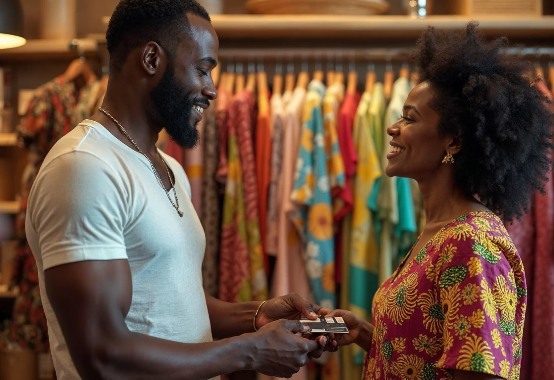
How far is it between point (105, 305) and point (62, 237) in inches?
5.4

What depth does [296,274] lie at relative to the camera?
2.57m

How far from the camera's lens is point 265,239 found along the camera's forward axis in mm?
2561

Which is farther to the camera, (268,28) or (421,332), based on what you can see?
(268,28)

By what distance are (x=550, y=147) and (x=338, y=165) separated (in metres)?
1.08

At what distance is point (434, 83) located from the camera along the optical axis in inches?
58.2

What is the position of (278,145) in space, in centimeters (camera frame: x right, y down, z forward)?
(1, -19, 256)

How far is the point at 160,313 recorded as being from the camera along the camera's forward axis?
4.09ft

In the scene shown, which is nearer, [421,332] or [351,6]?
[421,332]

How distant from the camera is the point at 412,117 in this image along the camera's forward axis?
59.0 inches

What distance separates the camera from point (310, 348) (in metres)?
1.36

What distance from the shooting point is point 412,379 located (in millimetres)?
1285

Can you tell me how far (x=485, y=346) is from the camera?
3.66 feet

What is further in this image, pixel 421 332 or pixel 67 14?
pixel 67 14

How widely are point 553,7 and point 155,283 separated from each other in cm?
263

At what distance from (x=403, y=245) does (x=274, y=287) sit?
562 mm

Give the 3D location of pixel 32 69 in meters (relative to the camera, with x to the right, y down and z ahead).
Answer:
(-1.24, -0.61, 3.10)

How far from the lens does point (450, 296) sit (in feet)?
3.88

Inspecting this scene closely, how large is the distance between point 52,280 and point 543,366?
2.04 metres

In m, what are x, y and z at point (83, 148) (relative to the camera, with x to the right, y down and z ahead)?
(-0.36, -0.08, 1.14)

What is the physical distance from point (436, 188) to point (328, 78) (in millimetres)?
1403
